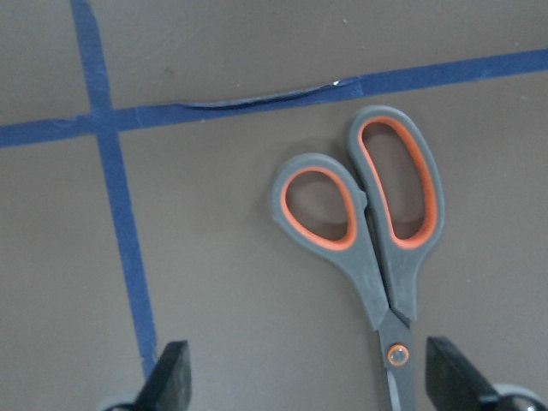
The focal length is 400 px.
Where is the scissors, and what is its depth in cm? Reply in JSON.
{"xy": [381, 261], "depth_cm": 19.1}
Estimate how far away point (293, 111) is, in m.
0.184
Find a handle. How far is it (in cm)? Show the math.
Pixel: (402, 254)
Opposite edges: (372, 218), (443, 199)
Apparent size = √((443 - 372)² + (218 - 199)²) = 73 px
Physical size ≈ 3.7 cm
Depth = focal length · physical size / apparent size = 400 · 3.7 / 73 = 20.3 cm
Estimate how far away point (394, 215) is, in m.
0.194
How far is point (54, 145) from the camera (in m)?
0.180
